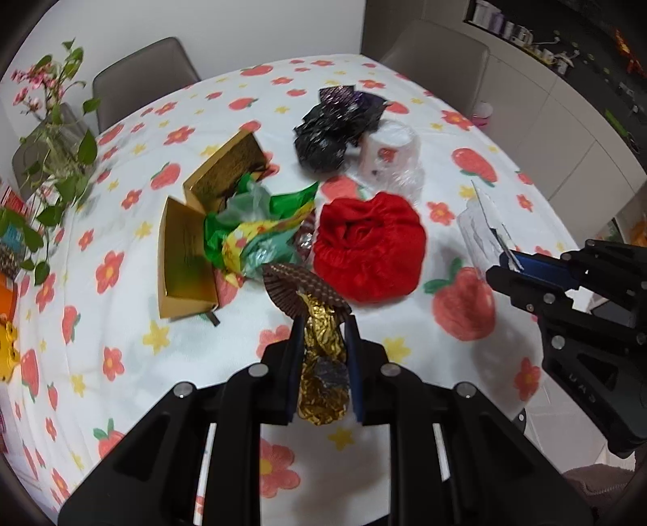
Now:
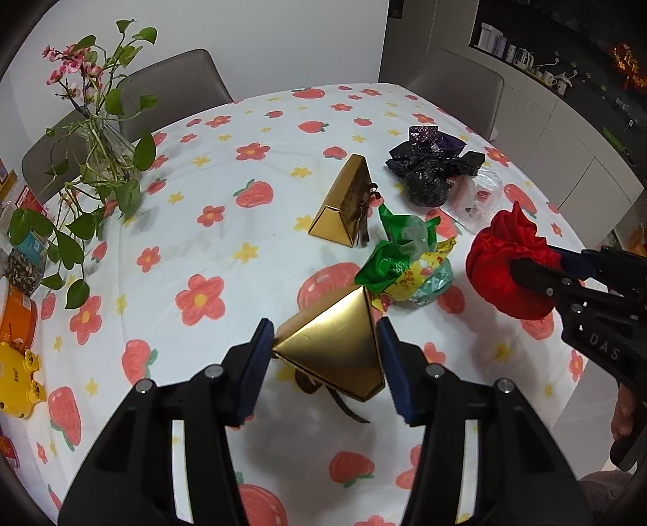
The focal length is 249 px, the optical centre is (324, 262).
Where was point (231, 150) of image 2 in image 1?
[164, 136]
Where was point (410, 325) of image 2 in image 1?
[260, 302]
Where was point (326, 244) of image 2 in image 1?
hidden
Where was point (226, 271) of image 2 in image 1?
[128, 246]
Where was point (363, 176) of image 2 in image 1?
[244, 151]
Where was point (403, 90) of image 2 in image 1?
[363, 59]
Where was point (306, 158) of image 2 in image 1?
[221, 136]
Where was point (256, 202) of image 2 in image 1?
[163, 183]
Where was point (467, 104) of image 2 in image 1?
[449, 75]
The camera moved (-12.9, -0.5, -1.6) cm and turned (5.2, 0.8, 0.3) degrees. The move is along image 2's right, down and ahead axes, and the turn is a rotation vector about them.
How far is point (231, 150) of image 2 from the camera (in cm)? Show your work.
In image 1: (164, 136)
Lens distortion: too large to triangulate
Estimated depth ≈ 34.4 cm
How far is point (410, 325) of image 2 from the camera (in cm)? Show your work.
In image 1: (260, 302)
Lens distortion: small
Corrected for the turn = (260, 302) rotated by (-5.2, -0.8, -0.3) degrees = (255, 326)
Disparity in x = 255 − 410 = -155 px
Pixels from centre = 255 − 324 = -69 px
Depth = (focal length × move right − pixels from centre × move ahead) / disparity = (249 × (-12.9) − (-69) × (-1.6)) / (-155) = (-3212.1 − 110.4) / (-155) = -3322.5 / (-155) = 21.4 cm
